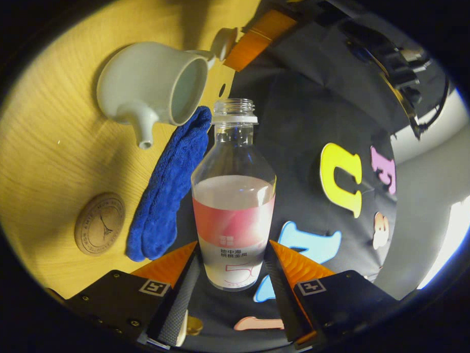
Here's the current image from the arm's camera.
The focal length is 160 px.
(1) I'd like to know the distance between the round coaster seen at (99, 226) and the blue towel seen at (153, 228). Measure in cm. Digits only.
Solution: 11.4
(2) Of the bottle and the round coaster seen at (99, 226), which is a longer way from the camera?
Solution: round coaster
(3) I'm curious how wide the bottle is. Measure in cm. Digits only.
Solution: 5.0
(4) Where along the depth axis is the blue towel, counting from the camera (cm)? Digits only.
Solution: 23.5
